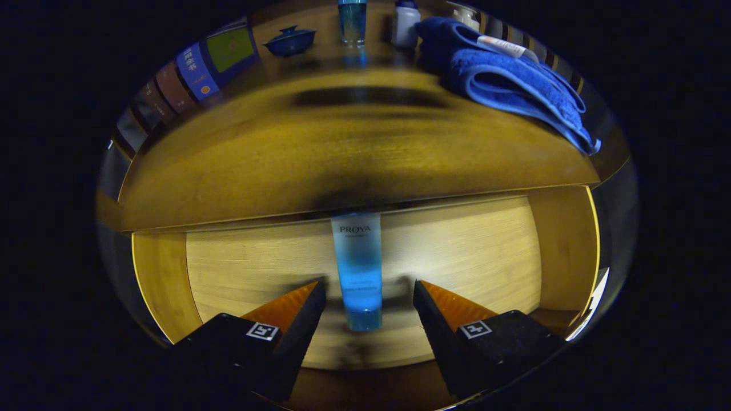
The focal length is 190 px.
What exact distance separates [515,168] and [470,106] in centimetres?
5.2

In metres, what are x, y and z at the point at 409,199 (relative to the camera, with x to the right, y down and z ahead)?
(0.014, -0.006, 0.065)

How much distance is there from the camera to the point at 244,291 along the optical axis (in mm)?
135

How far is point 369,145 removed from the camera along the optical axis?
73 mm

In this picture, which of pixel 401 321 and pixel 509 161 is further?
pixel 401 321

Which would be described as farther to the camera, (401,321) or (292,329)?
(401,321)

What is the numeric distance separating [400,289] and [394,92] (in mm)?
162

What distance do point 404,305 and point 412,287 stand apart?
0.020 m

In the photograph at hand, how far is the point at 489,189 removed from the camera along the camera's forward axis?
0.066 meters

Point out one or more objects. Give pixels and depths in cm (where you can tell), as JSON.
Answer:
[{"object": "small blue lidded bowl", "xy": [290, 41]}, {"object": "tall blue tube", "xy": [352, 21]}, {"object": "slim cosmetic tube", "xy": [358, 268], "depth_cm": 10.9}, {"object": "white bottle", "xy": [405, 24]}, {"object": "open drawer", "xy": [457, 251], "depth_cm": 14.7}, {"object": "folded blue towel", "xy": [508, 80]}]

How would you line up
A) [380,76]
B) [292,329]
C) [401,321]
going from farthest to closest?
1. [401,321]
2. [380,76]
3. [292,329]

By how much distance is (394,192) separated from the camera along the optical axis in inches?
2.59

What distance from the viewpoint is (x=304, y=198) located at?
0.214 feet

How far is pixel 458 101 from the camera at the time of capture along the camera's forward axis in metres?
0.085

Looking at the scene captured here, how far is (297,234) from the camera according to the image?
0.148 meters

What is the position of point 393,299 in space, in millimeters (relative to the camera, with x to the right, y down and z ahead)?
(20, 82, 139)

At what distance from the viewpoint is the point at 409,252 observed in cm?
14.6
